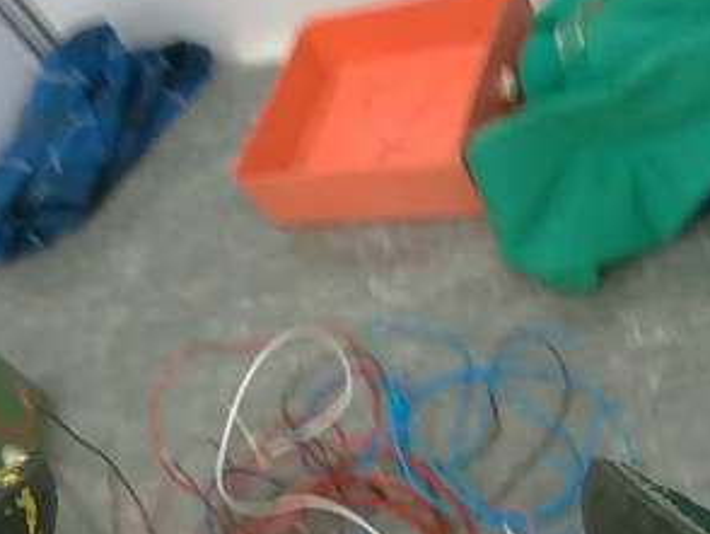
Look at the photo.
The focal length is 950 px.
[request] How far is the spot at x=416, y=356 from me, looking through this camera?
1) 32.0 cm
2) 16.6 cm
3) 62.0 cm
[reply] 3
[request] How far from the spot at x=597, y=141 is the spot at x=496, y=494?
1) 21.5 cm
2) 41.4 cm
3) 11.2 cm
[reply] 1
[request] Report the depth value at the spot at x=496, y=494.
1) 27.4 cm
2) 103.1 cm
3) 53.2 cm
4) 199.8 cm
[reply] 3
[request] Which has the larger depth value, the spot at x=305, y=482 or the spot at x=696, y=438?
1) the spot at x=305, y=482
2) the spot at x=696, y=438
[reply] 1
